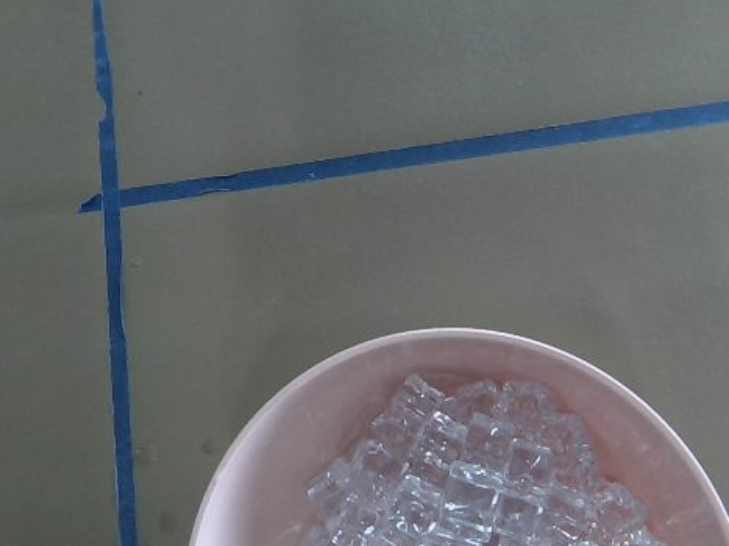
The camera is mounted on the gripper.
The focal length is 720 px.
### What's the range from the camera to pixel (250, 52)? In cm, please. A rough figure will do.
40 cm from the camera.

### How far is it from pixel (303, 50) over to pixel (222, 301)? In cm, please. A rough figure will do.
Around 14 cm, point to point.

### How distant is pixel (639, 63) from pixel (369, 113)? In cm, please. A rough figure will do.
~14 cm

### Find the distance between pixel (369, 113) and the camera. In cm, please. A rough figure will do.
Somewhere near 38 cm.

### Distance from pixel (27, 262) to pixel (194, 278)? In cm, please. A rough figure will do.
They're about 10 cm apart.

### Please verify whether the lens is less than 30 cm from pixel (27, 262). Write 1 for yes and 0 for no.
0

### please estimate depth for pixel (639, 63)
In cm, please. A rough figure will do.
Maybe 36 cm.

